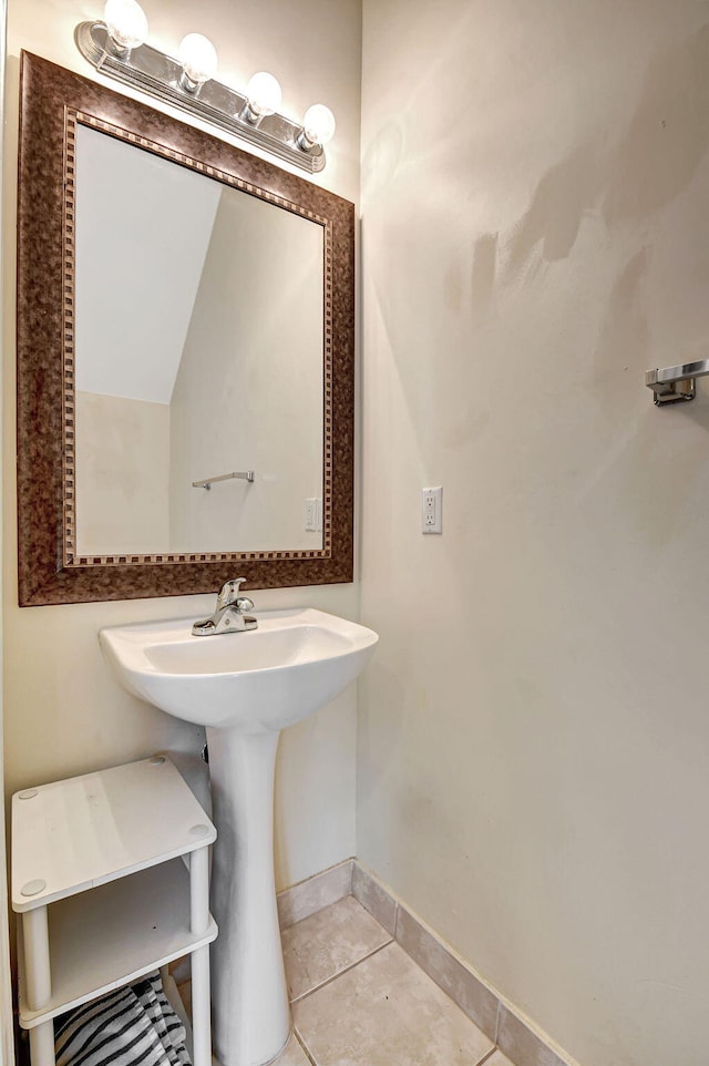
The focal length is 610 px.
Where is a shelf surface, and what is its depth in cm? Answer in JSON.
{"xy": [101, 830], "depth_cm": 97.0}
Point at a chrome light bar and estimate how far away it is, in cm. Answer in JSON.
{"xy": [201, 100], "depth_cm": 121.1}
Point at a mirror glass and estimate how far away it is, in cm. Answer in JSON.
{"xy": [194, 360], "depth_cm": 126.9}
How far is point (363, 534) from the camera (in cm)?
149.1
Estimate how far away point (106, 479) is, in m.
1.145
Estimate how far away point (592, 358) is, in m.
0.971
